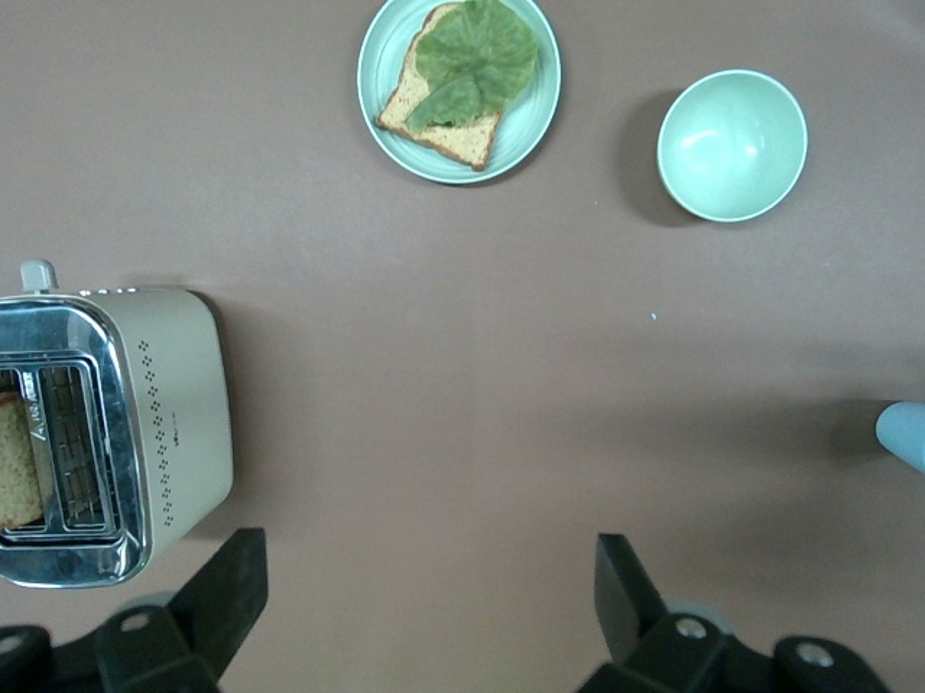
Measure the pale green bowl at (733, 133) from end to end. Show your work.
Physical size ≈ 13.7 cm
Edge pixels: (732, 71), (732, 221)
Size in the image = 221 − 71 = 150 px
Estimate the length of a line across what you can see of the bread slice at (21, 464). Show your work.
Physical size ≈ 10.7 cm
Edge pixels: (21, 397), (21, 524)
Size in the image = 524 − 397 = 127 px
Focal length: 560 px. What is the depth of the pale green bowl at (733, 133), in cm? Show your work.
Distance = focal length × physical size / size in the image = 560 × 13.7 / 150 = 51.1 cm
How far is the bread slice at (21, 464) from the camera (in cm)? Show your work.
Distance = focal length × physical size / size in the image = 560 × 10.7 / 127 = 47.2 cm
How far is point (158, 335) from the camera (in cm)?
50.2
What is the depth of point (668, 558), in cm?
62.8
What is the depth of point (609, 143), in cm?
56.8
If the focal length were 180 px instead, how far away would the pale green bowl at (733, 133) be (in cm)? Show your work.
Distance = focal length × physical size / size in the image = 180 × 13.7 / 150 = 16.4 cm
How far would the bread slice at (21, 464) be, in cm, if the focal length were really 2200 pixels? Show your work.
Distance = focal length × physical size / size in the image = 2200 × 10.7 / 127 = 185.4 cm
